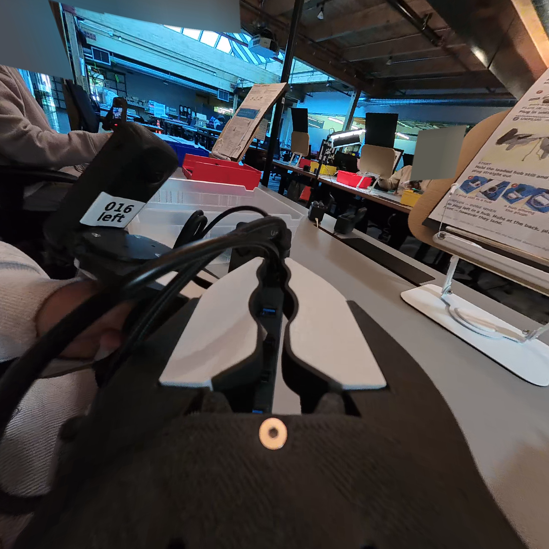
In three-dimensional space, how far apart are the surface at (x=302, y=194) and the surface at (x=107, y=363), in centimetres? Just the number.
303.8

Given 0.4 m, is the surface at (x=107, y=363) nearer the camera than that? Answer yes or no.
yes

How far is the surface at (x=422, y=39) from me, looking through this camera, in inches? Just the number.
179.1

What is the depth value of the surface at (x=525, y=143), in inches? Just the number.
13.3

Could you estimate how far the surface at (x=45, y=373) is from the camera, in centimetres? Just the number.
18.2

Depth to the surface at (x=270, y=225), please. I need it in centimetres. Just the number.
11.6

